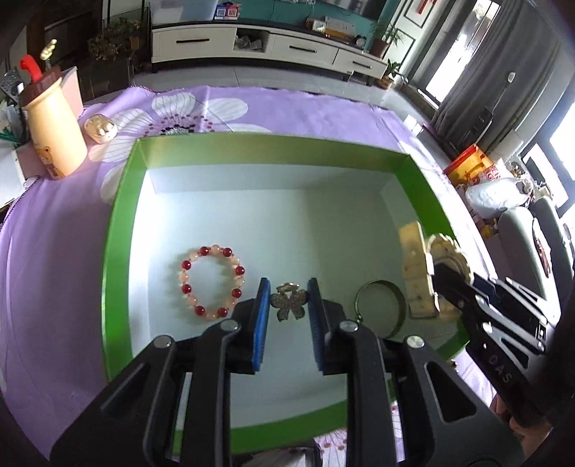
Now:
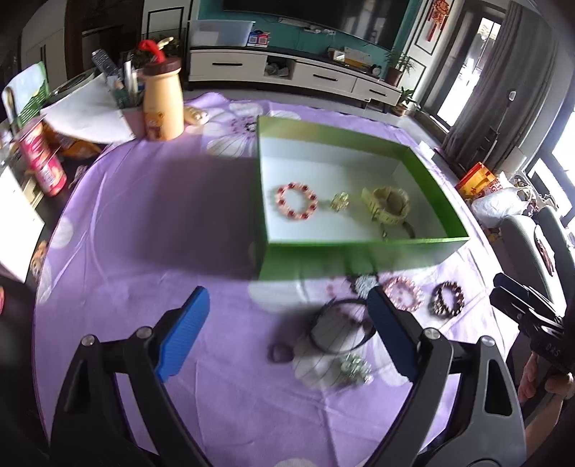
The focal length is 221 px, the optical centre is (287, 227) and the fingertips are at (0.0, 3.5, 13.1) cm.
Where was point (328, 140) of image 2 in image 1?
[275, 157]
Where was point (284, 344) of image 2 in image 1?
out of view
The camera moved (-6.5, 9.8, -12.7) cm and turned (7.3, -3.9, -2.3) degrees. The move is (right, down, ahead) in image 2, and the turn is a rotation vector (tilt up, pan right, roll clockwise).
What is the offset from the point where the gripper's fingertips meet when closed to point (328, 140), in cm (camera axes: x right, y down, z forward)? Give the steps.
In image 1: (275, 157)
Lens distortion: too large to triangulate
Depth by eye ≈ 32.4 cm
Right of the camera ≈ 6.5 cm
Down from the camera ≈ -13.7 cm
From the fingertips = (right, down, depth) − fingertips = (6.5, -13.7, 32.4) − (0.0, 3.5, 13.1) = (6.5, -17.2, 19.3) cm
Between the fingers? no
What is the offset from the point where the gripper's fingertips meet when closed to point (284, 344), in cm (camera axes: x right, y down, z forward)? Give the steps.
In image 1: out of view, so can't triangulate
Depth by eye ≈ 18.4 cm
Right of the camera ≈ -0.3 cm
Down from the camera ≈ 10.8 cm
From the fingertips = (right, down, depth) − fingertips = (-0.3, 10.8, 18.4) − (0.0, 3.5, 13.1) = (-0.3, 7.3, 5.3) cm
Between the fingers? no
